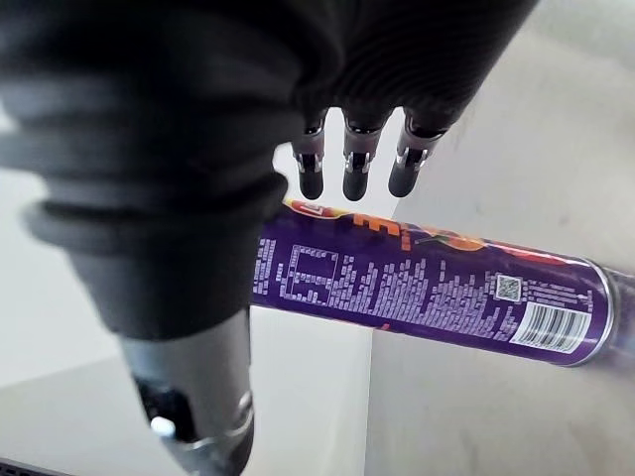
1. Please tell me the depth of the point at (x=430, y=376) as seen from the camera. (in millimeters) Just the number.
352
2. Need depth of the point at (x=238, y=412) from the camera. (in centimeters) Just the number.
7.4
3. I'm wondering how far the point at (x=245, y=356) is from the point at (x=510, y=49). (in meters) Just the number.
0.443
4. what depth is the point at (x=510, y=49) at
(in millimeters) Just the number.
341
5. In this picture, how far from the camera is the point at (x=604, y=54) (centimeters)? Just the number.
20.8
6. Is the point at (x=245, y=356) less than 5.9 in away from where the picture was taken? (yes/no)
Yes.
